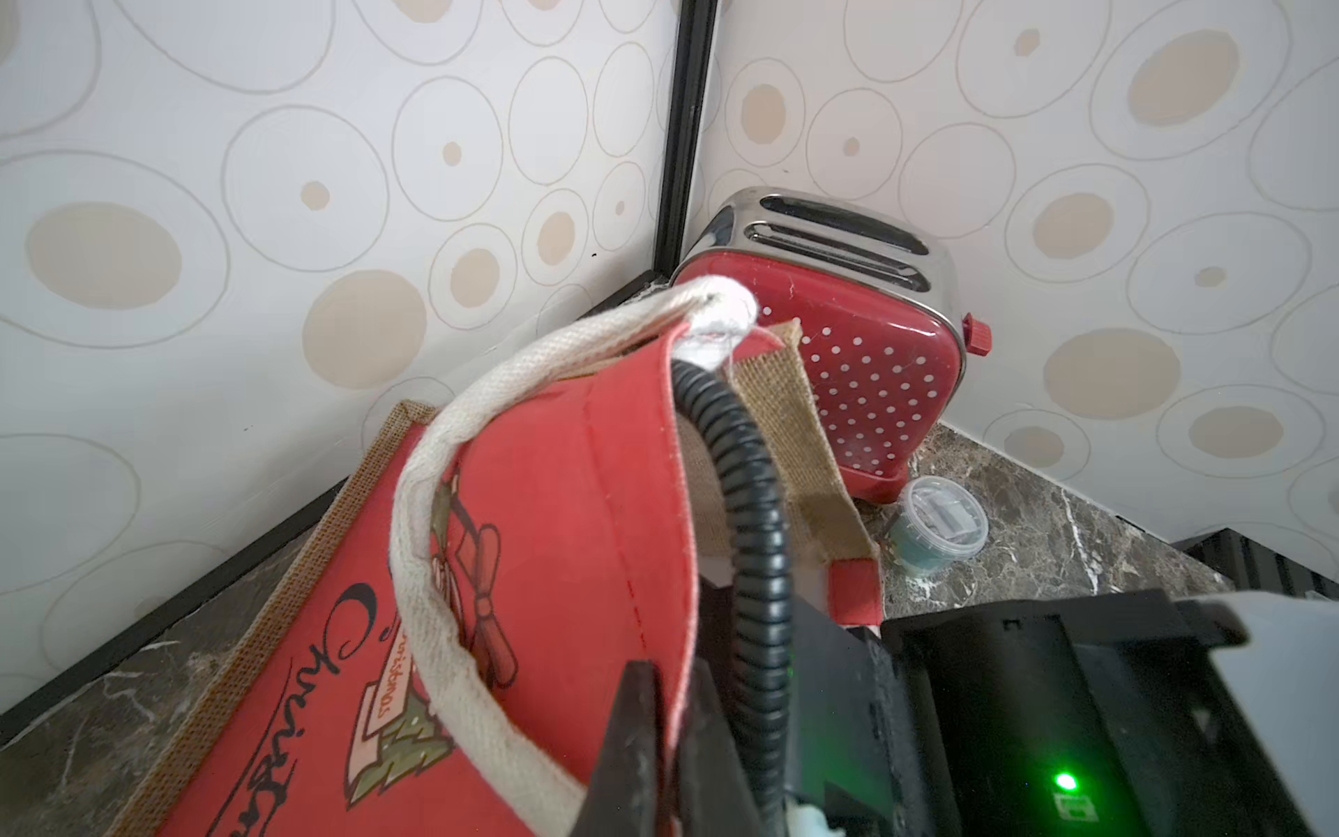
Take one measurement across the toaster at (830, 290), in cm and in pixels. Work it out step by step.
True span ≈ 25.6 cm
Edge pixels: (746, 189), (937, 418)
Span in pixels = sqrt((937 - 746)^2 + (418 - 189)^2) = 298 px
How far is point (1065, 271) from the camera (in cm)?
47.0
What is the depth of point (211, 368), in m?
0.324
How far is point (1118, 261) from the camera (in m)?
0.441
